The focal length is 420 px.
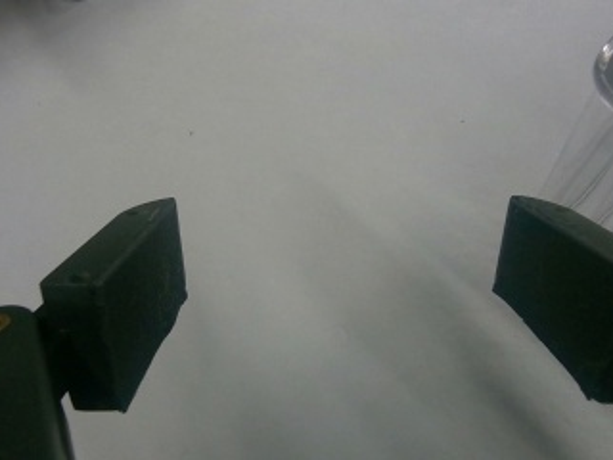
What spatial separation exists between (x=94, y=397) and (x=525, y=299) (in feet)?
0.29

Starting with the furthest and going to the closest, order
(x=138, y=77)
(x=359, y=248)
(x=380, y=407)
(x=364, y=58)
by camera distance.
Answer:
(x=138, y=77) > (x=364, y=58) > (x=359, y=248) > (x=380, y=407)

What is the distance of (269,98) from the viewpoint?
0.17 meters

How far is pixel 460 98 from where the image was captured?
0.15m

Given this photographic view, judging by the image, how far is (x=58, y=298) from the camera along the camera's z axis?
0.224ft

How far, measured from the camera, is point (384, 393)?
0.390ft

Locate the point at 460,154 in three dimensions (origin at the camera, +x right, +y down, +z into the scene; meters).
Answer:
(0.053, -0.026, 0.143)

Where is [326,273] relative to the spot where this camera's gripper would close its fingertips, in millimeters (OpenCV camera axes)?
(-3, 6, 26)

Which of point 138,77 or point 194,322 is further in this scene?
point 138,77

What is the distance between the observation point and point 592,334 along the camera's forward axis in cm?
7.4

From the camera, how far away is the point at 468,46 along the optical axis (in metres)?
0.16

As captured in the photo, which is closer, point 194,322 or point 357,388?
point 357,388

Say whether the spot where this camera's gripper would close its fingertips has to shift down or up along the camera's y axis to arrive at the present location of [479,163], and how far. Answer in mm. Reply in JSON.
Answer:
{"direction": "up", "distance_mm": 31}

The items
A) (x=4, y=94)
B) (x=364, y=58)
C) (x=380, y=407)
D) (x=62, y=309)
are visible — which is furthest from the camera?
(x=4, y=94)

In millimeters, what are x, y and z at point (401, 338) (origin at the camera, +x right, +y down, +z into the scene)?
(28, 32, 124)

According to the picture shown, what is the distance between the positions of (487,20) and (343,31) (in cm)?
5.8

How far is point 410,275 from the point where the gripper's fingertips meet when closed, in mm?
30

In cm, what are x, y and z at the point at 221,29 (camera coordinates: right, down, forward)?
(-4.1, -9.7, 20.1)

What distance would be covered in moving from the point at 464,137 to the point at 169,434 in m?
0.14

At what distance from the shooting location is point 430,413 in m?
0.11

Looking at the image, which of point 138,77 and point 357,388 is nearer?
point 357,388

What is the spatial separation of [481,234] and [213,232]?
93 mm

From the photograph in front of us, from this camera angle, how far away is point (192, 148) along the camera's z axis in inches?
6.89

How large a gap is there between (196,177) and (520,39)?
136mm

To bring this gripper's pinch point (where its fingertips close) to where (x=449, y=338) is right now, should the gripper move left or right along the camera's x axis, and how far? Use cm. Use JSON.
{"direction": "right", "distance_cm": 3.1}

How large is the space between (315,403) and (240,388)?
25 mm

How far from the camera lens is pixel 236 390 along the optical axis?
130 millimetres
